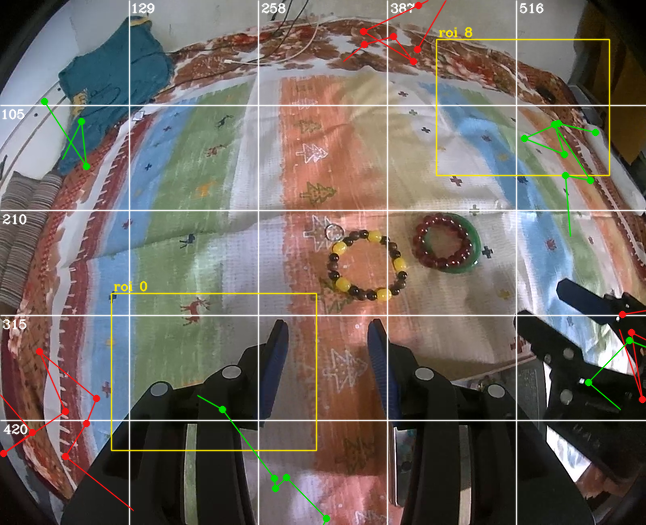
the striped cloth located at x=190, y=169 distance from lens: 29.4 cm
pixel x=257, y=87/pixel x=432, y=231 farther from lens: pixel x=257, y=87
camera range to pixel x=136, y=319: 21.0 cm
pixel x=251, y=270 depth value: 23.4 cm
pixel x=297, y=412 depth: 17.7 cm
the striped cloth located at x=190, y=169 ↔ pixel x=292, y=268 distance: 22.1 cm
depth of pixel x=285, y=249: 24.4 cm
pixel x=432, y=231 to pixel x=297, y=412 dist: 22.8 cm
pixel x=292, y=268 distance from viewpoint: 23.8 cm
